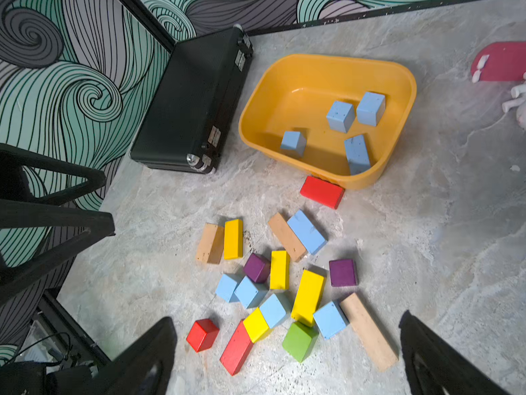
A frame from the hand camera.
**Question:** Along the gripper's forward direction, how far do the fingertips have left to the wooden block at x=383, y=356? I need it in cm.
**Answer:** 9.0cm

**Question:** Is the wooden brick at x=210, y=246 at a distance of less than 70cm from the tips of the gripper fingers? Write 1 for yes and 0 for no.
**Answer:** 1

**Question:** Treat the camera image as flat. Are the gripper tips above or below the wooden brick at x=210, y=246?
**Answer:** below

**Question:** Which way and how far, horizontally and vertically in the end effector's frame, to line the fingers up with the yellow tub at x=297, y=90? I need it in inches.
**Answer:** right 1.0in, then up 2.7in

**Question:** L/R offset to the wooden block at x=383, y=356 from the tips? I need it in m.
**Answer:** right 0.109m

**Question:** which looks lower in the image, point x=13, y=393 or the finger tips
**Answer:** point x=13, y=393

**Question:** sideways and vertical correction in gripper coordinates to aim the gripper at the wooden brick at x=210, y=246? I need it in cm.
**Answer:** left 12.0cm, then down 14.2cm

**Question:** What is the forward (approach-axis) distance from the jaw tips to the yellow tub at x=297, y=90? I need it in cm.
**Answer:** 40.7cm

